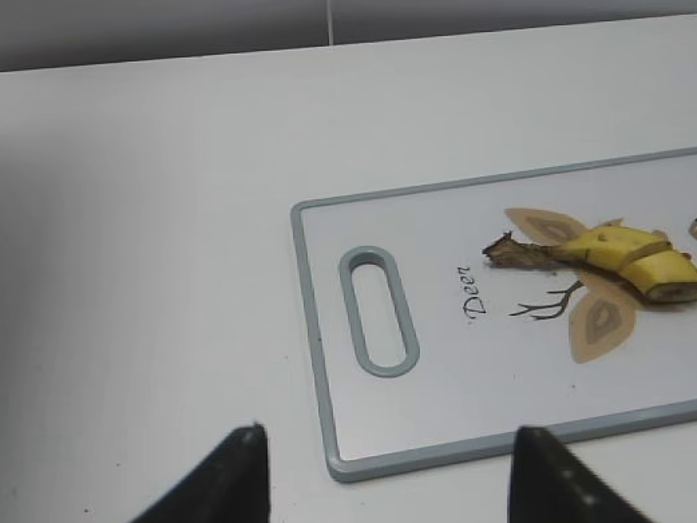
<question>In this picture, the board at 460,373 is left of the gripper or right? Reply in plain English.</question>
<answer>That's right.</answer>
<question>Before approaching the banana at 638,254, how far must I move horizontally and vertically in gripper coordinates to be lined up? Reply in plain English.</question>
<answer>Move 16.5cm to the right and 4.9cm down.</answer>
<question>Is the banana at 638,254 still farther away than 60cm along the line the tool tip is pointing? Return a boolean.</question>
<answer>false</answer>
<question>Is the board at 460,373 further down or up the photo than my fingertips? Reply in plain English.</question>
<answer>The board at 460,373 is further up in the photo.</answer>
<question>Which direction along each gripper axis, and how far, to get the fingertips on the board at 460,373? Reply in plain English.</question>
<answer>It's 4.7cm to the right, 10.9cm down and 25.8cm forward in the gripper's frame.</answer>
